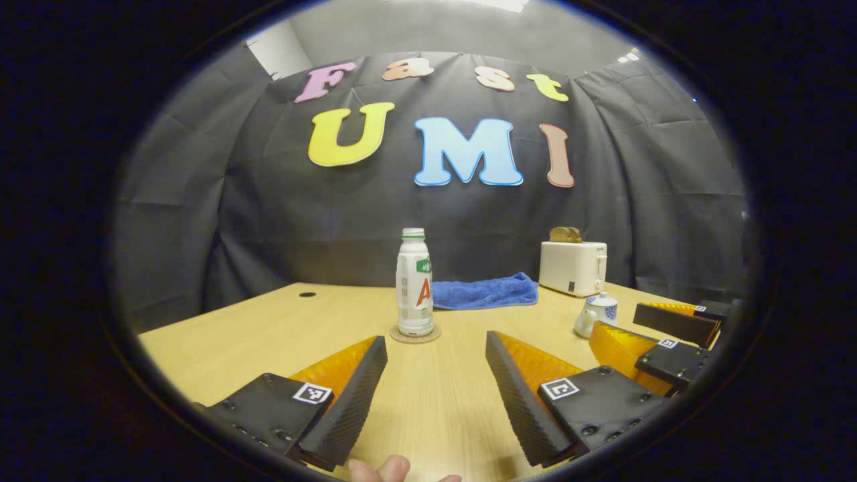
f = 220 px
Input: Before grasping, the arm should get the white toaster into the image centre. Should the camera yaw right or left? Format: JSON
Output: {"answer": "right"}
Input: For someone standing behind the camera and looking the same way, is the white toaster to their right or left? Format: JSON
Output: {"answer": "right"}
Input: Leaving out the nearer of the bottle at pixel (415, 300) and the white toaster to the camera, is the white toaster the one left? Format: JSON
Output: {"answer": "yes"}
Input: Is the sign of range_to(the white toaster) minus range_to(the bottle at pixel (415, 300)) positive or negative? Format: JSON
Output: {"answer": "positive"}
